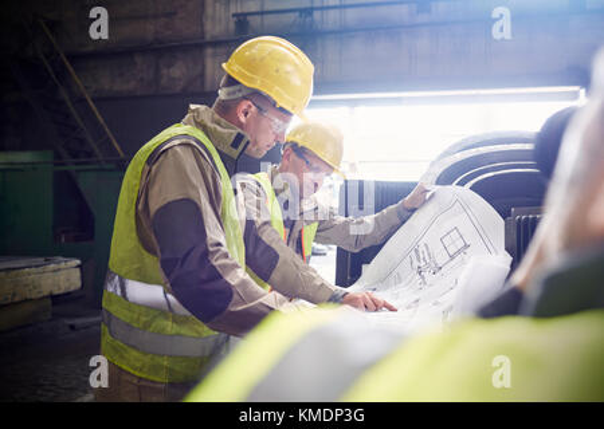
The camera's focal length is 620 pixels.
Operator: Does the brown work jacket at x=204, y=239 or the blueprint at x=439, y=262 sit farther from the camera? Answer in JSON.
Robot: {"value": "blueprint"}
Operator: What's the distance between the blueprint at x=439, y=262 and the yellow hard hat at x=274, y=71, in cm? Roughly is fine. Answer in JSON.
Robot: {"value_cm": 84}
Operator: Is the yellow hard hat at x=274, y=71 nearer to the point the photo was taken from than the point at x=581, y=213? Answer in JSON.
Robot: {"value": false}
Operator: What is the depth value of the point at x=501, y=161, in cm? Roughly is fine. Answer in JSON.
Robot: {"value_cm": 247}
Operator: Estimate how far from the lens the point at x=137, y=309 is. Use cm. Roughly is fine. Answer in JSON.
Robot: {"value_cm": 178}
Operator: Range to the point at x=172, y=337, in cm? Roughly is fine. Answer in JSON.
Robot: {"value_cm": 178}
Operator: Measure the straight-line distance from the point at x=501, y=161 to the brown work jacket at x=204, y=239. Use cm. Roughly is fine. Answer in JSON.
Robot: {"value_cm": 140}
